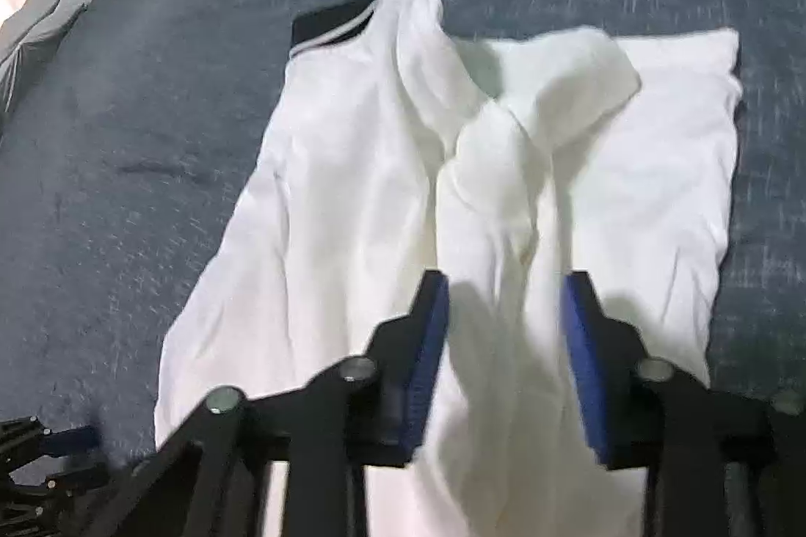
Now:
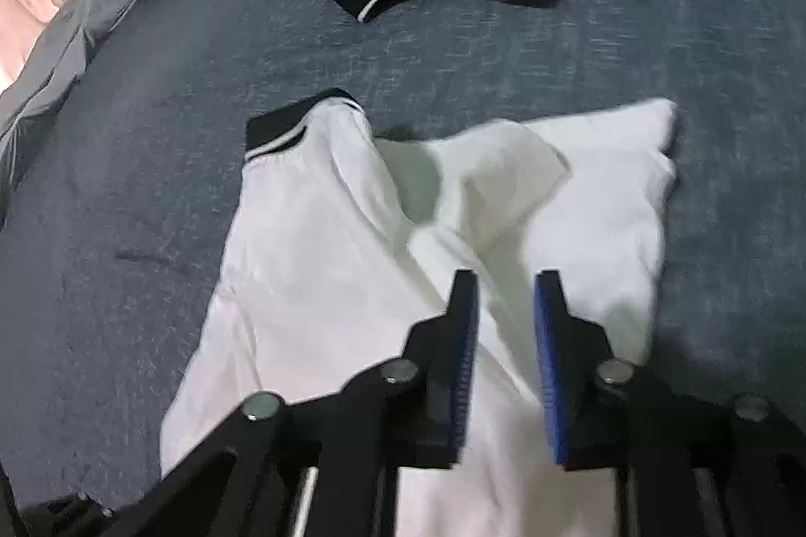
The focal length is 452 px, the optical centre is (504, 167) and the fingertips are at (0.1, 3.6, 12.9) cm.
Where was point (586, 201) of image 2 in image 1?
[658, 114]
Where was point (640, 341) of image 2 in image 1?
[720, 242]
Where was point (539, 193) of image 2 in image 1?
[615, 101]
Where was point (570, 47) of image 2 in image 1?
out of view
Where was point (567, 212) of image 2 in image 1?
[638, 125]
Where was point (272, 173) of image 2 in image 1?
[323, 66]
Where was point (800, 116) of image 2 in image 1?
out of view
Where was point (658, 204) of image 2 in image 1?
[730, 119]
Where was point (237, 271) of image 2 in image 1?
[279, 162]
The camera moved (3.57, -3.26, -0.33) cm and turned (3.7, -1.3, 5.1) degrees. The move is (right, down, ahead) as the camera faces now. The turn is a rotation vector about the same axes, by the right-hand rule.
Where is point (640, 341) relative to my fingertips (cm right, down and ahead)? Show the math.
Match in image 1: (720, 242)
Lens distortion: too large to triangulate
Depth by eye ≈ 14.9 cm
Right of the camera ≈ 4.9 cm
Down from the camera ≈ 6.3 cm
From the fingertips = (right, down, depth) - fingertips = (4.9, 6.3, 14.9) - (0.1, 3.6, 12.9) = (4.8, 2.7, 2.0) cm
Would the fingertips close on that exact spot? no
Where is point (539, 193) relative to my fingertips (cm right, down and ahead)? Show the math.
Match in image 1: (615, 101)
Lens distortion: small
With the camera's turn undone = (615, 101) rotated by (-3.7, 1.3, -5.1) degrees = (620, 120)
Parallax in x = 620 - 539 = 81 px
Pixels from centre = 620 - 504 = 116 px
Depth = (focal length * move right - pixels from centre * move ahead) / parallax = (452 * 3.57 - 116 * (-0.33)) / 81 = (1613.64 - (-38.28)) / 81 = 1651.92 / 81 = 20.4 cm
Right of the camera = (x - centre x) * depth / focal length = (539 - 504) * 20.4 / 452 = 1.6 cm
Down from the camera = (y - centre y) * depth / focal length = (193 - 167) * 20.4 / 452 = 1.2 cm
From the fingertips = (right, down, depth) - fingertips = (1.6, 1.2, 20.4) - (0.1, 3.6, 12.9) = (1.5, -2.4, 7.5) cm
Would the fingertips close on that exact spot? no
